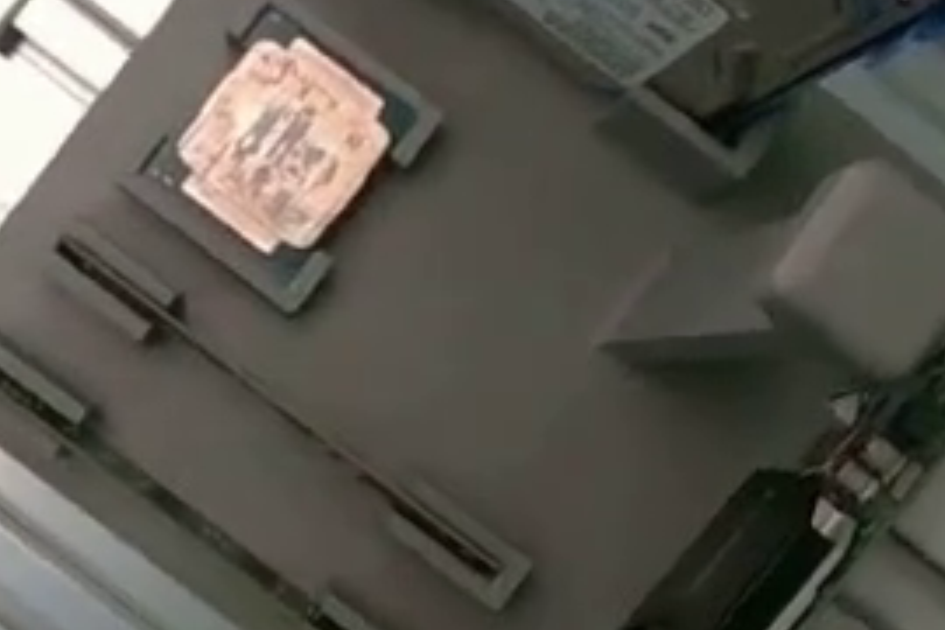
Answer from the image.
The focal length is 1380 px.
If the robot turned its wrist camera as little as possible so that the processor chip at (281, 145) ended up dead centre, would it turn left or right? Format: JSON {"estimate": "left"}
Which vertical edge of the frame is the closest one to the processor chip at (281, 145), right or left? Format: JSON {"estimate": "left"}
